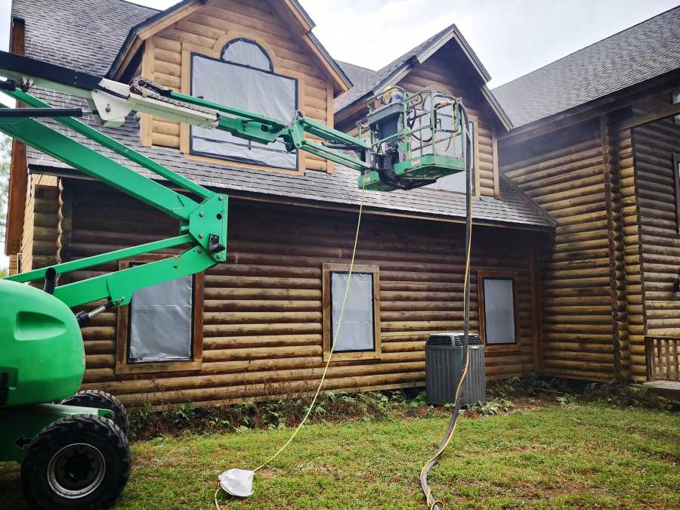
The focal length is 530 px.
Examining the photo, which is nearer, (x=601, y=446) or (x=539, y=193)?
(x=601, y=446)

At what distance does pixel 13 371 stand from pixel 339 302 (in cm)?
644

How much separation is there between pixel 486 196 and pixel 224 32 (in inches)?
270

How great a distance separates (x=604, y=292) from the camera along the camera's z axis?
1173 cm

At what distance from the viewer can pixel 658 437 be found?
7.71 meters

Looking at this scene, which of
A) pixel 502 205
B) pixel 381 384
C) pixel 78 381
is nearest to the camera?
pixel 78 381

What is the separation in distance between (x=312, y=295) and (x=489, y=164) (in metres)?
5.83

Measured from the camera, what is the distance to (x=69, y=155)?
17.1 ft

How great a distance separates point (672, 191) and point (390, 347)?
24.9ft

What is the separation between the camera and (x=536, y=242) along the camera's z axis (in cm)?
1312

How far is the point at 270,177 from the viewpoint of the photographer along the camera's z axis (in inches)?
371

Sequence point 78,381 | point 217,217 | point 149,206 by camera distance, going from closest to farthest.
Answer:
point 78,381 < point 217,217 < point 149,206

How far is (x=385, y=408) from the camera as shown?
31.5 feet

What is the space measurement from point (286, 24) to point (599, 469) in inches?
348

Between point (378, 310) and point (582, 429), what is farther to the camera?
point (378, 310)

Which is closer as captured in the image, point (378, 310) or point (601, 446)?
point (601, 446)

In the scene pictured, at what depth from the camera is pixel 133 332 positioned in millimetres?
8172

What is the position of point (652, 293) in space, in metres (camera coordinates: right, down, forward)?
(6.74, 0.83, 11.54)

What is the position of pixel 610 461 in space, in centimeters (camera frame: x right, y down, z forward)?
(327, 250, 648)

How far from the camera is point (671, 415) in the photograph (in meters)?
9.39

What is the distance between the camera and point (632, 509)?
495cm

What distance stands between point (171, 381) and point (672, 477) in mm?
6737

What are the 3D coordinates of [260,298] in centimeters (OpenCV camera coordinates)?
(-139, 75, 933)
